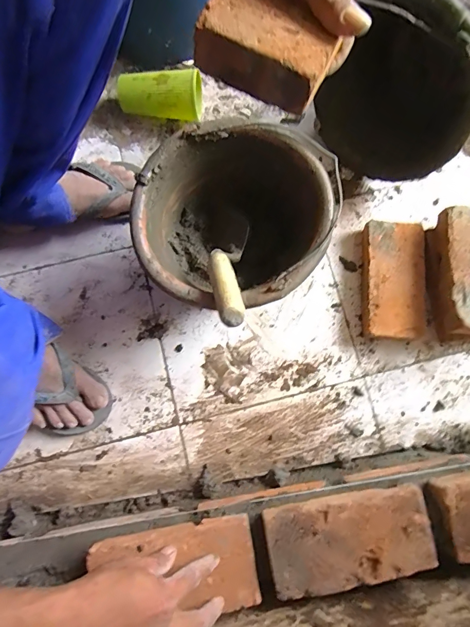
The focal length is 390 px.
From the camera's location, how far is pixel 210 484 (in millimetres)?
581

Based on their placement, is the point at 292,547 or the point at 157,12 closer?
the point at 292,547

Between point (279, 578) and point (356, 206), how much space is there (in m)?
0.561

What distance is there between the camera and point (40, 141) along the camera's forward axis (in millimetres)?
440

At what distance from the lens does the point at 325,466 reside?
0.606 meters

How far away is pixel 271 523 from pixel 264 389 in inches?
7.87

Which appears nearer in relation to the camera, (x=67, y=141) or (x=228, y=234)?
(x=67, y=141)

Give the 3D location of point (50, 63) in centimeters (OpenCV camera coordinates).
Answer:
(-17.0, -22.9, 35.7)

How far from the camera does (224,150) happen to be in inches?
23.72

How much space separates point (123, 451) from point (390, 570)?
0.390 meters

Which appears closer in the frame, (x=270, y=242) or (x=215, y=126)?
(x=215, y=126)

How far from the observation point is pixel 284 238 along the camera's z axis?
62.6 centimetres

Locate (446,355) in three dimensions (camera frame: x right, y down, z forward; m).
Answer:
(0.342, 0.068, 0.630)

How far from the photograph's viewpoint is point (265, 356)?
625mm

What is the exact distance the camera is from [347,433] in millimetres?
604

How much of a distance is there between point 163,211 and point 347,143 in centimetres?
34.6

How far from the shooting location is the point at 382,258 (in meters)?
0.618

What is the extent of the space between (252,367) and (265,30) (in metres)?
0.453

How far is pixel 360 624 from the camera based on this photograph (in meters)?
0.420

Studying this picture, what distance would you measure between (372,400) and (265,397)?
0.170 metres

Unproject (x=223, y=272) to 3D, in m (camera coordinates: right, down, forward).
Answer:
(-0.013, -0.050, 0.469)
